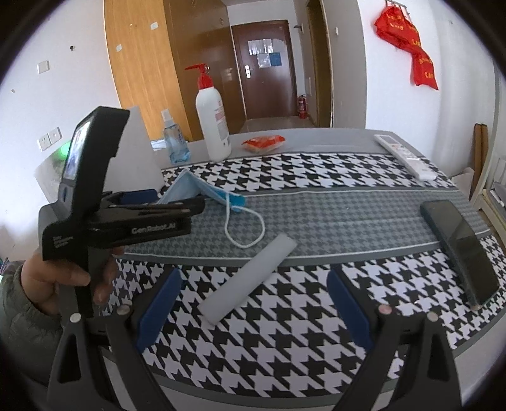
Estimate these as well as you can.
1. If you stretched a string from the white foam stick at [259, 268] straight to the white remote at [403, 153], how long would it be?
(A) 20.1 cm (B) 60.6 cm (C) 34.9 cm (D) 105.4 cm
(C)
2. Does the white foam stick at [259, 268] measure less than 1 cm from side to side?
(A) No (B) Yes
(A)
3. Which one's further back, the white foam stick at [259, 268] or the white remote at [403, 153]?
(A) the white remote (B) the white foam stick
(A)
